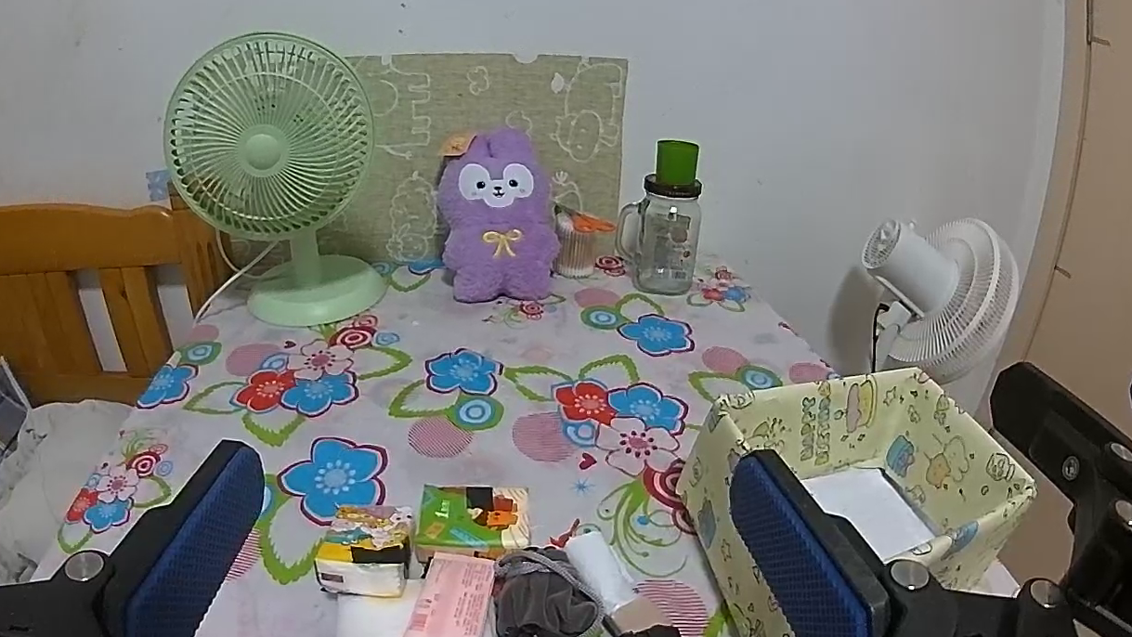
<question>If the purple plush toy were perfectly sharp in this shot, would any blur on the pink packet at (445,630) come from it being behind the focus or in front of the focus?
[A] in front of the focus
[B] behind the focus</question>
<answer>[A] in front of the focus</answer>
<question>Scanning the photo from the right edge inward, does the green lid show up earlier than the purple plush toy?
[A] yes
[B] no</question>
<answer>[A] yes</answer>
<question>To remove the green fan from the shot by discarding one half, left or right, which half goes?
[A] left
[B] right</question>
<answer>[A] left</answer>
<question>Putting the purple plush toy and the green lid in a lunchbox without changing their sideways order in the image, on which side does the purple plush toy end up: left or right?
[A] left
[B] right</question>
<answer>[A] left</answer>
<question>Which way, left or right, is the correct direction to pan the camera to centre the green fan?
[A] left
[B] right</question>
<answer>[A] left</answer>
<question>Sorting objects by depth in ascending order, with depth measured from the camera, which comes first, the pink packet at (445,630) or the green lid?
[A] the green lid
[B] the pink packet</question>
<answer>[B] the pink packet</answer>
